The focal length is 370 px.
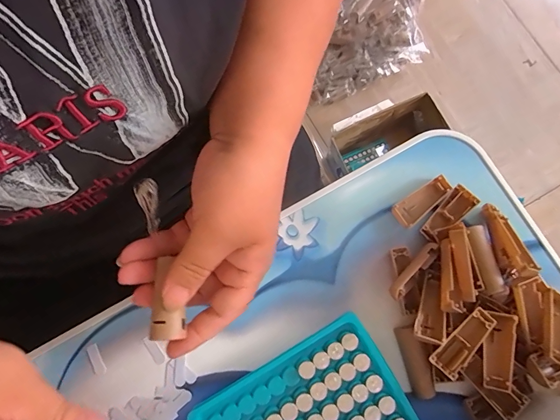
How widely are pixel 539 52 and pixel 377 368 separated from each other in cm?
102.5

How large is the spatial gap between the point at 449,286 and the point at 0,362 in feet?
0.917

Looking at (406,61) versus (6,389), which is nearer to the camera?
(6,389)

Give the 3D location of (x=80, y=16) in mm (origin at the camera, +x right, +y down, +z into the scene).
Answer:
(-86, -84, 165)

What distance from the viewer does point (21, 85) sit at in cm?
17.1

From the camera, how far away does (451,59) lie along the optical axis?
0.912 meters

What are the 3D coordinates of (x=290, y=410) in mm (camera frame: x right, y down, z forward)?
(8, 133, 245)

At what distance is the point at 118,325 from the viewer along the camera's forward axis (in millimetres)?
279

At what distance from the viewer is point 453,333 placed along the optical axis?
0.824 ft

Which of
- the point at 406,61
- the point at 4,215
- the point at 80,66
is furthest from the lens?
the point at 406,61

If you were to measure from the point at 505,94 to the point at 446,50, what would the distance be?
181 millimetres

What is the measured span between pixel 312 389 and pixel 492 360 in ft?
0.410

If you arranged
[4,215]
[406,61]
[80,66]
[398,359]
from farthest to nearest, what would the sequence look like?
[406,61] → [398,359] → [4,215] → [80,66]

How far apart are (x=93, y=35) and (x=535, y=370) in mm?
330

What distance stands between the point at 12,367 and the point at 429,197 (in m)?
0.302

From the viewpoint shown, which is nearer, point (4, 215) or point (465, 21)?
point (4, 215)

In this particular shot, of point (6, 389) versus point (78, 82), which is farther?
point (6, 389)

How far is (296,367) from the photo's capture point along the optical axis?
0.845 ft

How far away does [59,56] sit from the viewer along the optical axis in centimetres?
17.0

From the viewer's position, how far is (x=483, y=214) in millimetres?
279

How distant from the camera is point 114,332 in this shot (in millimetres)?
278

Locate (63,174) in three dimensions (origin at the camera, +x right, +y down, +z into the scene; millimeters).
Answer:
(-124, -20, 218)

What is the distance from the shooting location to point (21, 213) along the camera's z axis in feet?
0.810
